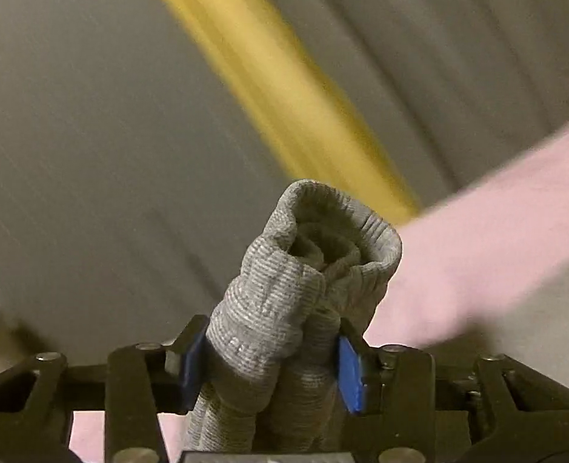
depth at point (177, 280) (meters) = 1.56
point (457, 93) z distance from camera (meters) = 1.23
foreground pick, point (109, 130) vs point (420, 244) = point (420, 244)
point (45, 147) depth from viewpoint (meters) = 1.37
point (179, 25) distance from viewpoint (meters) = 1.18
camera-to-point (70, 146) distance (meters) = 1.36
